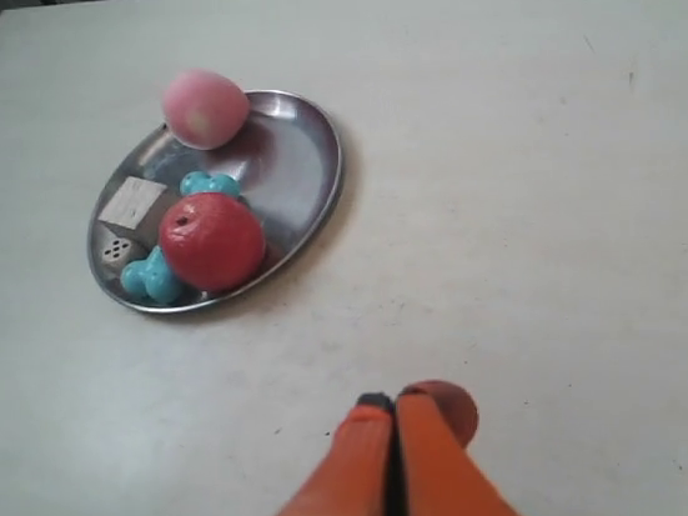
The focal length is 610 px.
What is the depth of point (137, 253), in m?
0.565
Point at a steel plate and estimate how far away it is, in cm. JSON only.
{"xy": [301, 150], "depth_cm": 60.6}
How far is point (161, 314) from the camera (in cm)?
52.7
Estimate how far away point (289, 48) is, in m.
0.712
